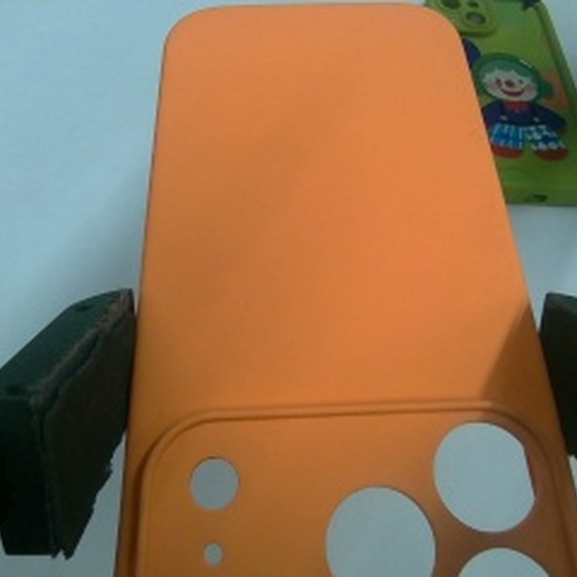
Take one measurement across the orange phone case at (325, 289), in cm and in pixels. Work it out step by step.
Physical span ≈ 6.6 cm
Edge pixels: (140, 289), (525, 289)
Apparent span = 525 - 140 = 385 px
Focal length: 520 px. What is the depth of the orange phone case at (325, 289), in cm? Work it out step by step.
Depth = focal length * physical span / apparent span = 520 * 6.6 / 385 = 8.9 cm
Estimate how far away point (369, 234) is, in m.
0.094
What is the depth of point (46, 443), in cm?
6.2
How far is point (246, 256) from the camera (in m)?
0.092
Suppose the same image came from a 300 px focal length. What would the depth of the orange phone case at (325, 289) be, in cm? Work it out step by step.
Depth = focal length * physical span / apparent span = 300 * 6.6 / 385 = 5.1 cm
